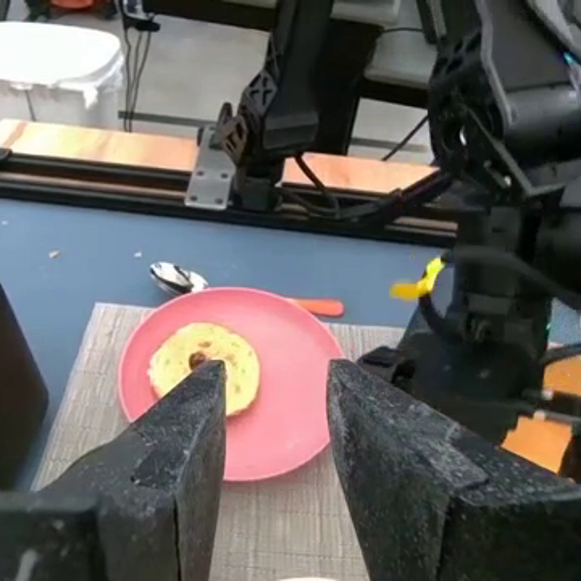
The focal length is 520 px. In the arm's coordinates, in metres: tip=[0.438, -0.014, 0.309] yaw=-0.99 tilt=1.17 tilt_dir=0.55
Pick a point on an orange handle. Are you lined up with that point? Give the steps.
Orange handle: pixel (325, 307)
Where the gripper would land if lowered vertically: below the image
Gap right in the image ≈ 0.099 m
Gap up in the image ≈ 0.326 m
Image right, in the arm's axes = (cos(yaw), sin(yaw)) = (cos(-0.99), sin(-0.99)) = (0.549, -0.836)
Image up, in the arm's axes = (-sin(yaw), cos(yaw)) = (0.836, 0.549)
Move = gap right × image right + gap up × image up = 0.099 × (0.549, -0.836) + 0.326 × (0.836, 0.549) = (0.327, 0.096) m
Goal = tip + move = (0.438, -0.014) + (0.327, 0.096) = (0.765, 0.082) m
Length of the move = √(0.327² + 0.096²) = 0.341 m
Lined up (within 0.02 m)? 0.341 ≥ 0.02, so no
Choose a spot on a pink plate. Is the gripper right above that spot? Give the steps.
Pink plate: pixel (278, 436)
Where the gripper would land if lowered vertically: below the image
Gap right in the image ≈ 0.042 m
Gap up in the image ≈ 0.172 m
Image right, in the arm's axes = (cos(yaw), sin(yaw)) = (cos(-0.99), sin(-0.99)) = (0.549, -0.836)
Image up, in the arm's axes = (-sin(yaw), cos(yaw)) = (0.836, 0.549)
Move = gap right × image right + gap up × image up = 0.042 × (0.549, -0.836) + 0.172 × (0.836, 0.549) = (0.167, 0.059) m
Goal = tip + move = (0.438, -0.014) + (0.167, 0.059) = (0.605, 0.045) m
Length of the move = √(0.167² + 0.059²) = 0.177 m
Lined up (within 0.02 m)? 0.177 ≥ 0.02, so no
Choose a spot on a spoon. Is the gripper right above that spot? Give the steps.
Spoon: pixel (178, 281)
Where the gripper would land if lowered vertically: below the image
Gap right in the image ≈ -0.055 m
Gap up in the image ≈ 0.337 m
Image right, in the arm's axes = (cos(yaw), sin(yaw)) = (cos(-0.99), sin(-0.99)) = (0.549, -0.836)
Image up, in the arm's axes = (-sin(yaw), cos(yaw)) = (0.836, 0.549)
Move = gap right × image right + gap up × image up = -0.055 × (0.549, -0.836) + 0.337 × (0.836, 0.549) = (0.252, 0.231) m
Goal = tip + move = (0.438, -0.014) + (0.252, 0.231) = (0.690, 0.217) m
Length of the move = √(0.252² + 0.231²) = 0.342 m
Lined up (within 0.02 m)? 0.342 ≥ 0.02, so no
